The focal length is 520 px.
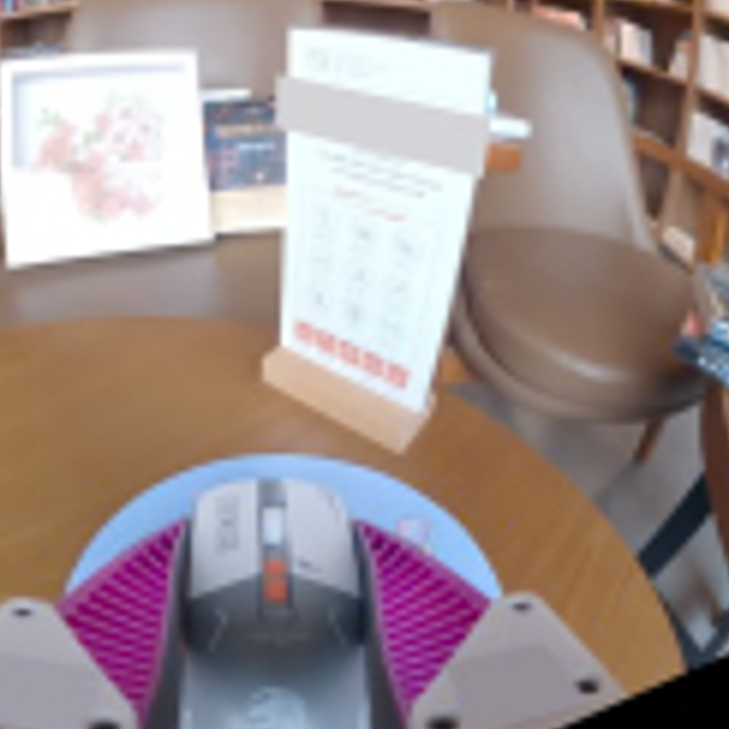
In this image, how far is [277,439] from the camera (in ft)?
0.97

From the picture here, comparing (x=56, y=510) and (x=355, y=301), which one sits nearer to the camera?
(x=56, y=510)

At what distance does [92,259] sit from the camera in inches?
23.97

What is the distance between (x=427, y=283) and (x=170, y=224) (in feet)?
1.68

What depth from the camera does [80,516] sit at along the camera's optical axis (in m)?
0.23

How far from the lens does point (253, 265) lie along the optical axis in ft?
2.11

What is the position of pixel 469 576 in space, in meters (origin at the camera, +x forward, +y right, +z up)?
(0.239, 0.054, -0.104)

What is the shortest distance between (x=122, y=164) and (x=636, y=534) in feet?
3.65

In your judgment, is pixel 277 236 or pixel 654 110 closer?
pixel 277 236

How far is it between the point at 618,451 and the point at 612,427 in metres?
0.08

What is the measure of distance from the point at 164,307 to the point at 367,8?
1.59 m

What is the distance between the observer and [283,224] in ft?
2.40

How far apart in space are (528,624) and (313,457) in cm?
20.5

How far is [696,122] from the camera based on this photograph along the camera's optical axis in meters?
1.72

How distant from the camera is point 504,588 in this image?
0.780 feet

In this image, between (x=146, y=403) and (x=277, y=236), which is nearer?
(x=146, y=403)

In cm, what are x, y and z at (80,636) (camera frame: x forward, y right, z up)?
(8.4, -5.4, -5.7)

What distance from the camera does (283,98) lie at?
239mm

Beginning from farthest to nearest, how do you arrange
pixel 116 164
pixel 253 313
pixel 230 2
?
pixel 230 2 → pixel 116 164 → pixel 253 313

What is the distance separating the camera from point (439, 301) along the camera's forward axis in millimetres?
260

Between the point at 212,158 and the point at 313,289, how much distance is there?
50.3cm

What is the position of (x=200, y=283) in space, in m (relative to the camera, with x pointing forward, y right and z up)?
(0.594, -0.193, 0.095)

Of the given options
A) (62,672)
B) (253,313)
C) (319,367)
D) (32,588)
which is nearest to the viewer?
(62,672)
